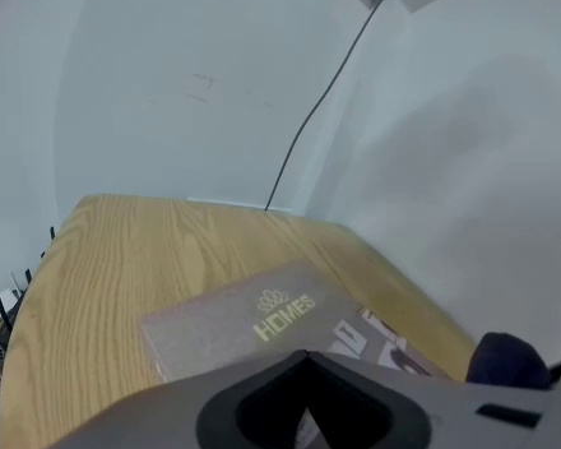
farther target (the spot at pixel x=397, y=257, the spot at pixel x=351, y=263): the spot at pixel x=397, y=257
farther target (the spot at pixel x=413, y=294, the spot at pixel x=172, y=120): the spot at pixel x=172, y=120
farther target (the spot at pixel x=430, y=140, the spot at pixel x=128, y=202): the spot at pixel x=430, y=140
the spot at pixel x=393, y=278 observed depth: 35.7 cm
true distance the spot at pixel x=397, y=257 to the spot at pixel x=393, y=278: 9.3 cm
